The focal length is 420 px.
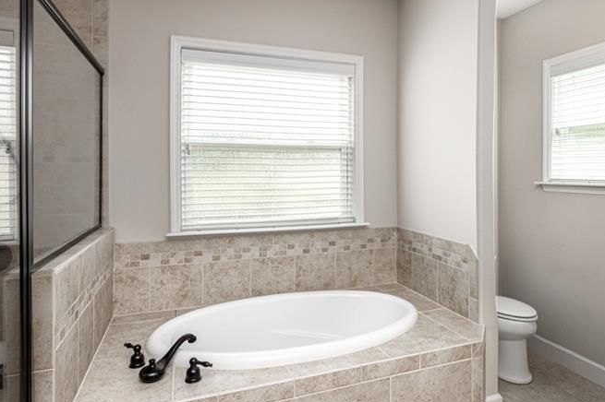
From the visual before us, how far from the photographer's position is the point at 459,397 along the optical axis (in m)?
2.09

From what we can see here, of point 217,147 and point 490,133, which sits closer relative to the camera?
point 490,133

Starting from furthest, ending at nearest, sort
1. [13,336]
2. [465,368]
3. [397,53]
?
1. [397,53]
2. [465,368]
3. [13,336]

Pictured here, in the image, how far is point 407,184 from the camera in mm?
2953

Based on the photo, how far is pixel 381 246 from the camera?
10.1 ft

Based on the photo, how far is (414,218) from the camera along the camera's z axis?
2.89 m

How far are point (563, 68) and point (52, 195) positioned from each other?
10.1 ft

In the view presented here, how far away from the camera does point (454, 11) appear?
2354 millimetres

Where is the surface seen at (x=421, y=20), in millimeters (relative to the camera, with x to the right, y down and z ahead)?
(809, -1218, 2723)

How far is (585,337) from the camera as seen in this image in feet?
8.89

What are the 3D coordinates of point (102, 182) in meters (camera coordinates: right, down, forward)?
(-1.14, -0.12, 2.55)

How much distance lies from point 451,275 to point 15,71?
2262 mm

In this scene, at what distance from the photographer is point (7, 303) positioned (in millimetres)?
1322

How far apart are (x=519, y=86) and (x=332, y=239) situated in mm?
1897

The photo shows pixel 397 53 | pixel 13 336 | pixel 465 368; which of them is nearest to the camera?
pixel 13 336

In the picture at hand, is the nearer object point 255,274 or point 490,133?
point 490,133

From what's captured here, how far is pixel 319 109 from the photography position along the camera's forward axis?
2904mm

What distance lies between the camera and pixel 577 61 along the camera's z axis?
2625 mm

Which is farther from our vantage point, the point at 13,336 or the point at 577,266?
the point at 577,266

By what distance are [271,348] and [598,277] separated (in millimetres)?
2116

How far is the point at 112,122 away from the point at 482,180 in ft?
6.99

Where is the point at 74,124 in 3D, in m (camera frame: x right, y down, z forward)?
(-1.01, -0.35, 1.98)

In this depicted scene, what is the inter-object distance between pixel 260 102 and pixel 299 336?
5.00ft
